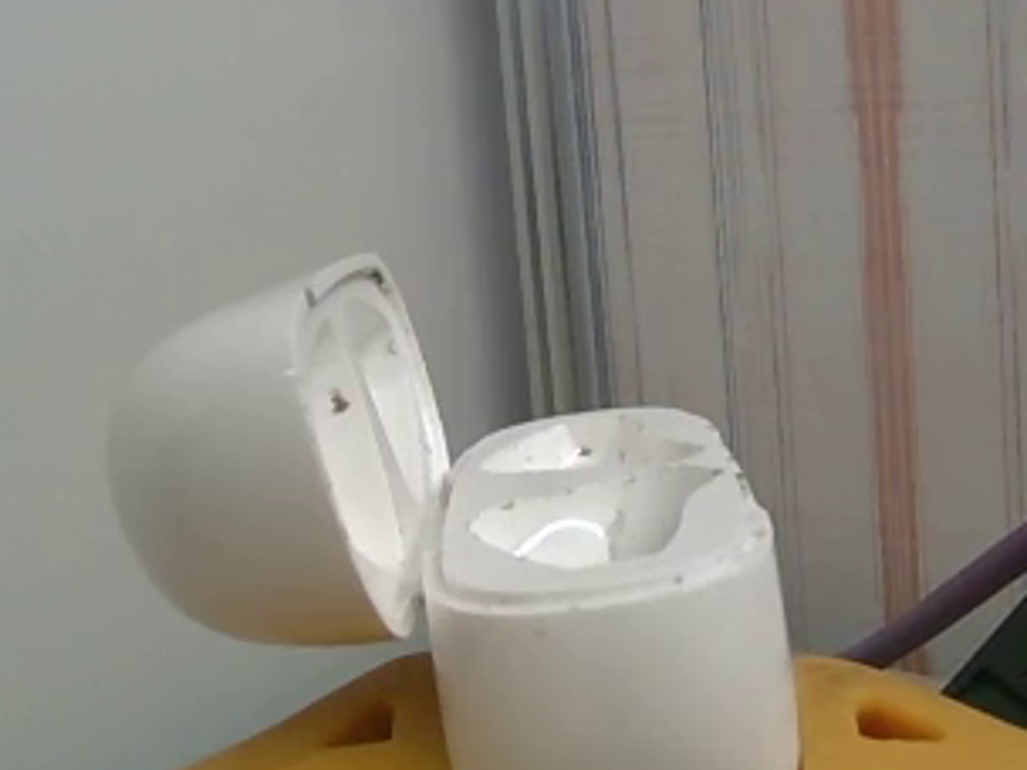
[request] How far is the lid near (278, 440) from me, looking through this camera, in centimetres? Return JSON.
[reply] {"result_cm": 7.2}
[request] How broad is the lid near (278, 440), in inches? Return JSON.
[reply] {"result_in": 0.9}
